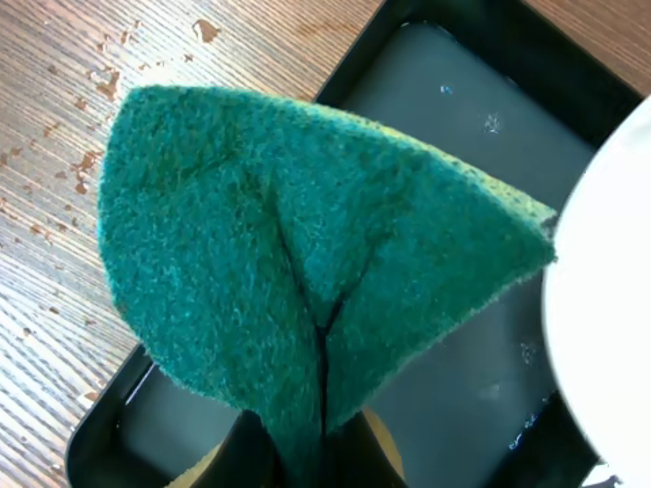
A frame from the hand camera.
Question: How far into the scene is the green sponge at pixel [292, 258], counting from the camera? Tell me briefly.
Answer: Looks like 3.0 inches.

